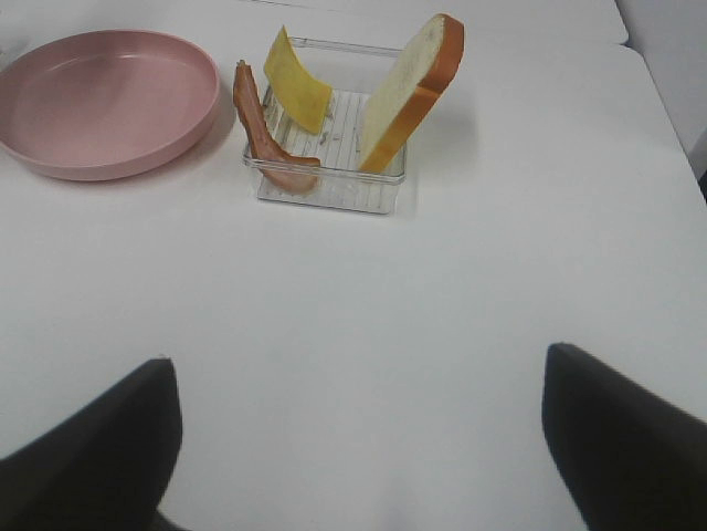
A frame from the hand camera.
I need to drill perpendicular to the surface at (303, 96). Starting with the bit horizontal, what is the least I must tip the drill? 42 degrees
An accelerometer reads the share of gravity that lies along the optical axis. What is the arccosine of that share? 37 degrees
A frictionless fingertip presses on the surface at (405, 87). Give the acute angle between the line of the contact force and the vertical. 64 degrees
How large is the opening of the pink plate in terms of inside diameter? 20 cm
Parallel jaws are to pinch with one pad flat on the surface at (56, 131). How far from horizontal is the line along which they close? 87 degrees
